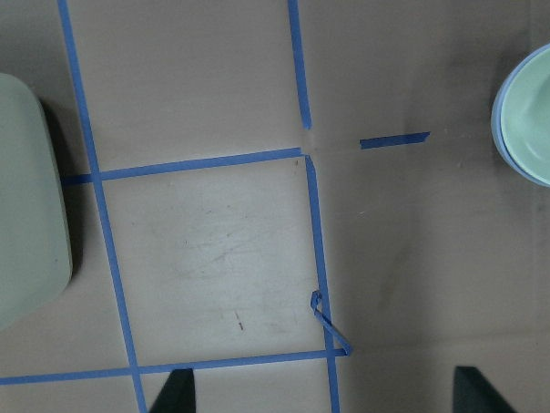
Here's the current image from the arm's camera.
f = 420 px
Prompt: whats the distance to the green bowl at column 541, row 122 from the gripper fingers
Use centimeters.
Response: I'd put it at 39.2 cm.

